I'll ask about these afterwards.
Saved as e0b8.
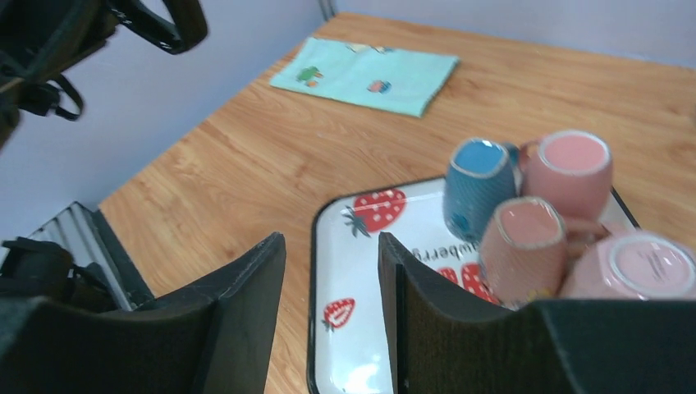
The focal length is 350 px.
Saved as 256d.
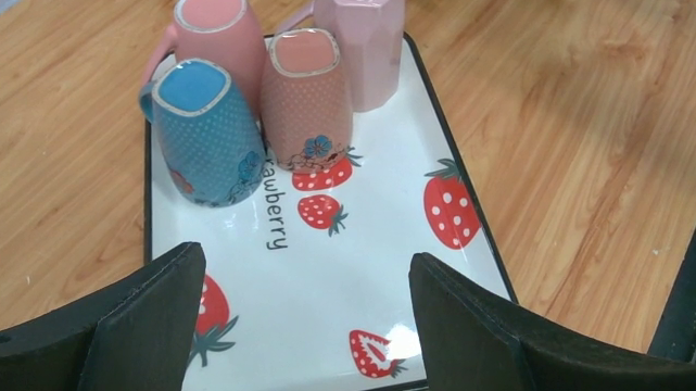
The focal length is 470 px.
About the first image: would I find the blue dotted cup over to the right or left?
right

